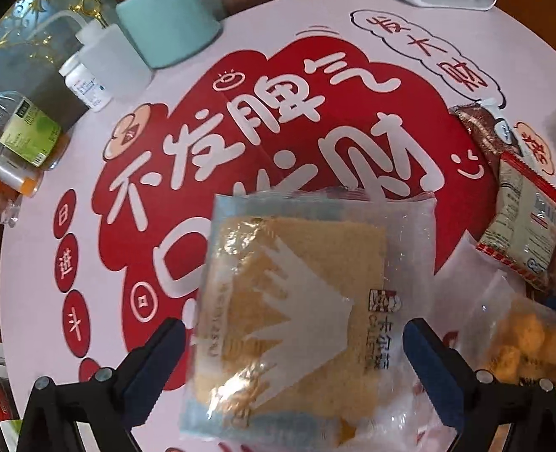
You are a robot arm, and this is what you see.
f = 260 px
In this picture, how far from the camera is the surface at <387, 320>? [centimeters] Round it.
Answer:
roughly 10 cm
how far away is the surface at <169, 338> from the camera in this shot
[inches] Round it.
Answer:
roughly 4 in
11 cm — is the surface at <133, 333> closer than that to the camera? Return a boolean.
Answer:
false
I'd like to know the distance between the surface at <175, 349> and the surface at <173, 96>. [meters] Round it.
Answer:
roughly 0.25 m
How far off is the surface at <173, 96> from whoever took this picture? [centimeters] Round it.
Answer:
roughly 24 cm
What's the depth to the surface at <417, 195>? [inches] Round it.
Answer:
roughly 6 in
